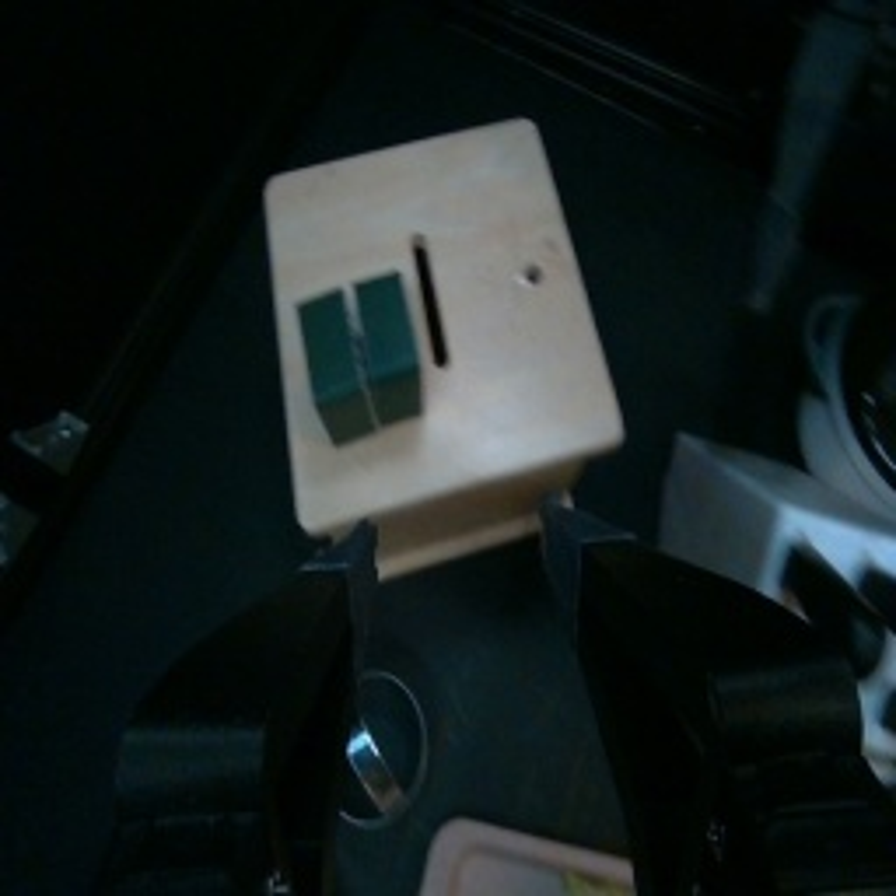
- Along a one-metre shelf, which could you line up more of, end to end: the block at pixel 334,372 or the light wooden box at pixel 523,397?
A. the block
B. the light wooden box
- A.
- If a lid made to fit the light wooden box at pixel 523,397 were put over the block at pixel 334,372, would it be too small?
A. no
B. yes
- A.
